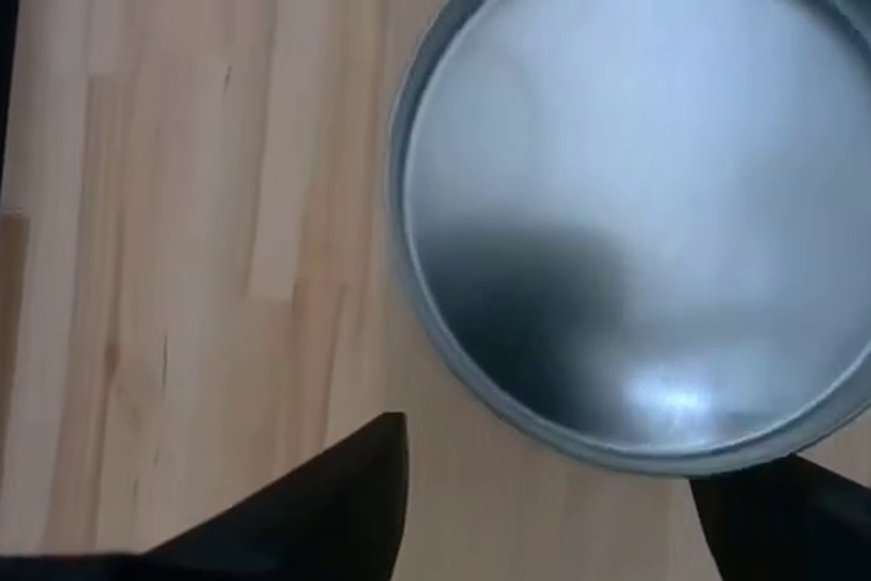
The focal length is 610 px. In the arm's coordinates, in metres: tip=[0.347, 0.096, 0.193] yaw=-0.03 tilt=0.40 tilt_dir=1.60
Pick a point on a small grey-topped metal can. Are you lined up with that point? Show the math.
Small grey-topped metal can: pixel (679, 178)
Spot straight below the gripper: (562, 448)
Offset right in the image ≈ 0.014 m
Offset up in the image ≈ 0.038 m
Image right, in the arm's axes = (cos(yaw), sin(yaw)) = (cos(-0.03), sin(-0.03)) = (1.000, -0.030)
Image up, in the arm's axes = (-sin(yaw), cos(yaw)) = (0.030, 1.000)
Move = offset right × image right + offset up × image up = 0.014 × (1.000, -0.030) + 0.038 × (0.030, 1.000) = (0.015, 0.038) m
Goal = tip + move = (0.347, 0.096) + (0.015, 0.038) = (0.362, 0.134) m
Distance to move = √(0.015² + 0.038²) = 0.041 m
Lined up (within 0.02 m)? 0.041 ≥ 0.02, so no
